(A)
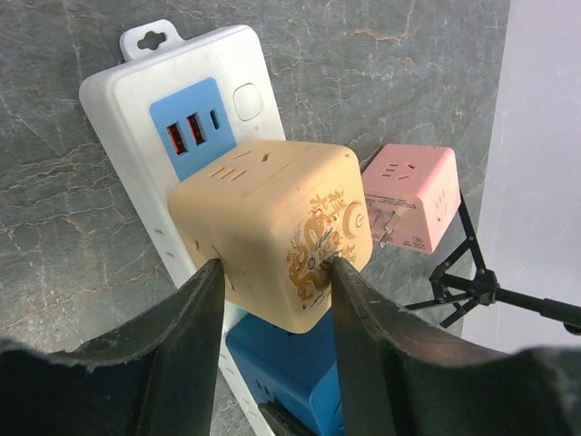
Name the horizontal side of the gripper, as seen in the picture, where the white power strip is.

left

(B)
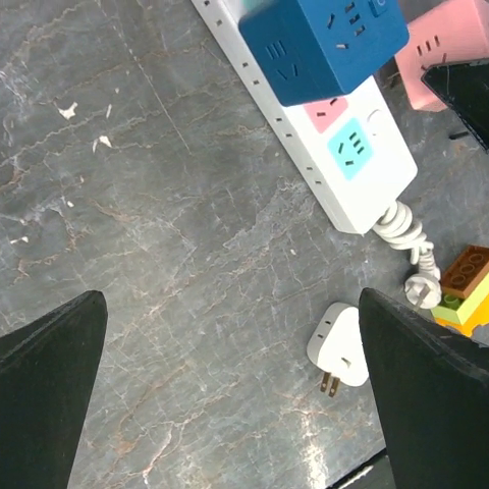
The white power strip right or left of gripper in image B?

right

